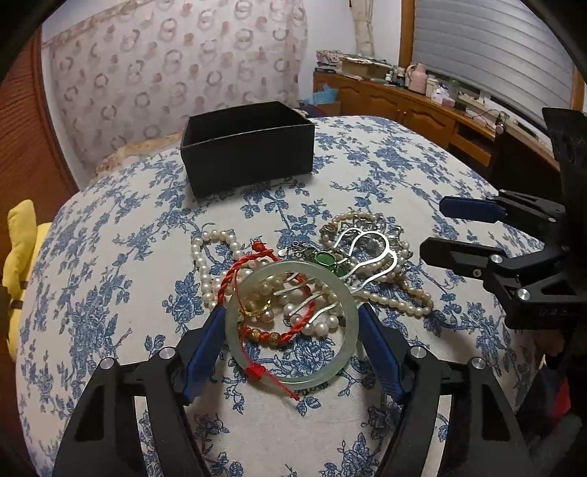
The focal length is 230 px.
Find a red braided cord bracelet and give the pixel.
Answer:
(231, 275)

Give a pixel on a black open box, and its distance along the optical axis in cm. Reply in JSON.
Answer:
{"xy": [250, 154], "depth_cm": 19.6}

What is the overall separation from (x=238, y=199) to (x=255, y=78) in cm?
206.1

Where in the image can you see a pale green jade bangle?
[345,361]

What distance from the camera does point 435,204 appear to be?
20.8 centimetres

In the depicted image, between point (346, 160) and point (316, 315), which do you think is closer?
point (316, 315)

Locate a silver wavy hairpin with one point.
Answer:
(367,257)

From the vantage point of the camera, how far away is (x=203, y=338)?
8.5 centimetres

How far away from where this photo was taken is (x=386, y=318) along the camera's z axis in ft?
0.42

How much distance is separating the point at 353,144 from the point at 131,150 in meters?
1.28

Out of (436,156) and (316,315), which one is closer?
(316,315)

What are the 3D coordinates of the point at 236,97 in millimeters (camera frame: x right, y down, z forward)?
(-511, -1378, 1660)

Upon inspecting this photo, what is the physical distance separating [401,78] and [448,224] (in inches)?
74.13

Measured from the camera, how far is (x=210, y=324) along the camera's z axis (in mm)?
95

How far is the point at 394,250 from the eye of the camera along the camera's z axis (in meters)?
0.15

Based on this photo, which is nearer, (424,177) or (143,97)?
(424,177)

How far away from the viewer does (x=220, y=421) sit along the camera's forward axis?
89 mm

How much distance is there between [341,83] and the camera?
1.51 m

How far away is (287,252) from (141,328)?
11.9 cm

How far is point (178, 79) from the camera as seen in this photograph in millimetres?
1300

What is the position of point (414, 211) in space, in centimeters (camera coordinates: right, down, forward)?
(11.9, -3.7, 19.7)
